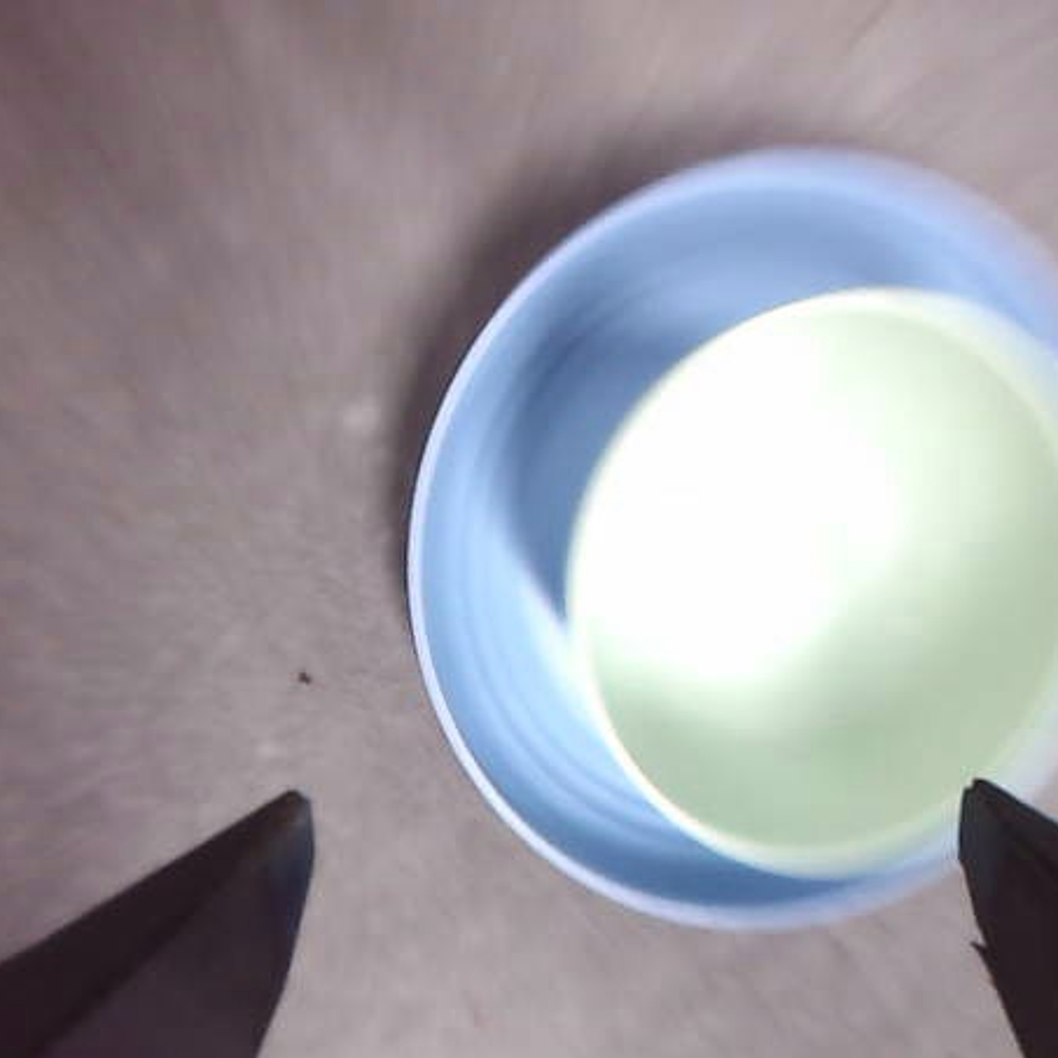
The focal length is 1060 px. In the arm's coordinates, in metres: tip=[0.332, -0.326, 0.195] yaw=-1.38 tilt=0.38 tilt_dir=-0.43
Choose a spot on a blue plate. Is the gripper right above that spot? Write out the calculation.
Blue plate: at (729, 239)
Where the gripper would land: (506, 642)
Error right in the picture ~ 0.059 m
Error up in the picture ~ 0.107 m
Picture right, in the arm's axes = (cos(yaw), sin(yaw)) = (cos(-1.38), sin(-1.38)) = (0.190, -0.982)
Picture up, in the arm's axes = (-sin(yaw), cos(yaw)) = (0.982, 0.190)
Move = error right * picture right + error up * picture up = 0.059 * (0.190, -0.982) + 0.107 * (0.982, 0.190) = (0.116, -0.038) m
New position = tip + move = (0.332, -0.326) + (0.116, -0.038) = (0.448, -0.364) m
Distance to move = sqrt(0.116**2 + (-0.038)**2) = 0.122 m
Lined up (within 0.02 m)? 0.122 >= 0.02, so no
